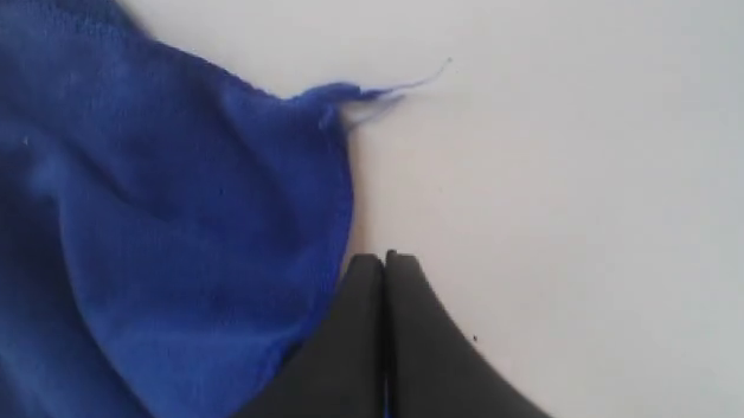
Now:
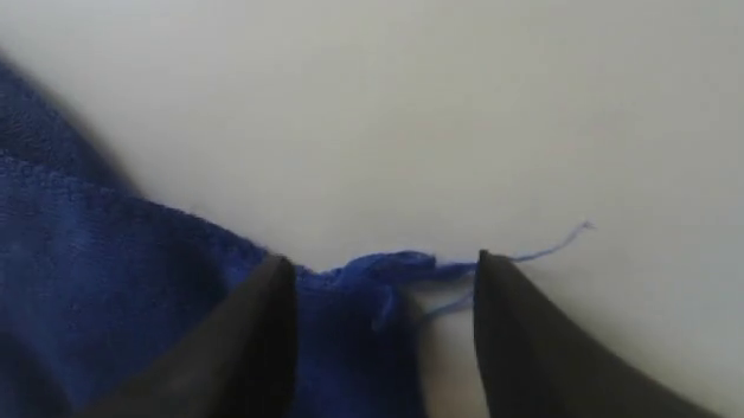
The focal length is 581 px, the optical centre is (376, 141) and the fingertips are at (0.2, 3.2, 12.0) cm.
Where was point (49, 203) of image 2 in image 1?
[97, 45]
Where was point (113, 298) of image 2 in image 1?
[146, 109]
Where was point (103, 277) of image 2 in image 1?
[139, 95]
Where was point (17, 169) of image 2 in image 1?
[72, 22]
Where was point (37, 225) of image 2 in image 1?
[89, 60]
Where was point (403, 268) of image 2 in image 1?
[338, 93]
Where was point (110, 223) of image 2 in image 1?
[142, 58]
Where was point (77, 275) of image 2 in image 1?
[120, 93]
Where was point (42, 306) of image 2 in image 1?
[95, 113]
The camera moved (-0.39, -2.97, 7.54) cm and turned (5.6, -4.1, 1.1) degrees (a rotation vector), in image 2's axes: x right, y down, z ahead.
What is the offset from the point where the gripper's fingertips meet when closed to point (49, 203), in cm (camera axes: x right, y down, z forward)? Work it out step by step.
Match in image 1: (97, 45)
Lens distortion: small
With the camera's turn undone = (97, 45) rotated by (-5.6, 4.1, -1.1) degrees = (148, 109)
Parallax in x = 148 - 49 = 99 px
Pixels from centre = 148 - 376 = -228 px
Depth = (focal length * move right - pixels from centre * move ahead) / parallax = (581 * (-0.39) - (-228) * 7.54) / 99 = (-226.59 - (-1719.12)) / 99 = 1492.53 / 99 = 15.1 cm
Right of the camera = (x - centre x) * depth / focal length = (49 - 376) * 15.1 / 581 = -8.5 cm
Down from the camera = (y - centre y) * depth / focal length = (203 - 141) * 15.1 / 581 = 1.6 cm
From the fingertips = (right, down, depth) - fingertips = (-8.5, 1.6, 15.1) - (0.2, 3.2, 12.0) = (-8.7, -1.6, 3.1) cm
Between the fingers? no
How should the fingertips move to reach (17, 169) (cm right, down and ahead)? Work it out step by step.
Match in image 1: (72, 22)
Lens distortion: small
With the camera's turn undone = (72, 22) rotated by (-5.6, 4.1, -1.1) degrees = (125, 88)
Parallax in x = 125 - 17 = 108 px
Pixels from centre = 125 - 376 = -251 px
Depth = (focal length * move right - pixels from centre * move ahead) / parallax = (581 * (-0.39) - (-251) * 7.54) / 108 = (-226.59 - (-1892.54)) / 108 = 1665.95 / 108 = 15.4 cm
Right of the camera = (x - centre x) * depth / focal length = (17 - 376) * 15.4 / 581 = -9.5 cm
Down from the camera = (y - centre y) * depth / focal length = (169 - 141) * 15.4 / 581 = 0.7 cm
From the fingertips = (right, down, depth) - fingertips = (-9.5, 0.7, 15.4) - (0.2, 3.2, 12.0) = (-9.7, -2.5, 3.4) cm
Between the fingers? no
